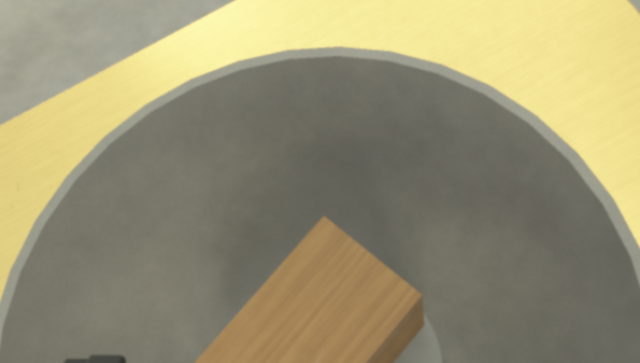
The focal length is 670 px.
<question>Distance of the block @ (300, 354) from the lens?</question>
<answer>16.3 cm</answer>
<question>Tell me how far into the scene the spot at (443, 125) sits, measured from the camera.</question>
<answer>19.1 cm</answer>
<question>distance camera the spot at (591, 137)</question>
<answer>23.0 cm</answer>
<question>Relative to the camera, is the spot at (71, 3) farther off than the spot at (358, 232)? (Y/N)</question>
<answer>Y</answer>
<question>which one is more distant the spot at (370, 352) or the bowl @ (406, 190)</question>
<answer>the bowl @ (406, 190)</answer>
<question>Is the spot at (466, 129) less than 40 cm away from where the picture was taken? (Y/N)</question>
<answer>Y</answer>
<question>i need the depth for the spot at (558, 350)</question>
<answer>18.2 cm</answer>
<question>Please give distance of the bowl @ (406, 190) from the block @ (300, 354).</question>
<answer>7.1 cm</answer>
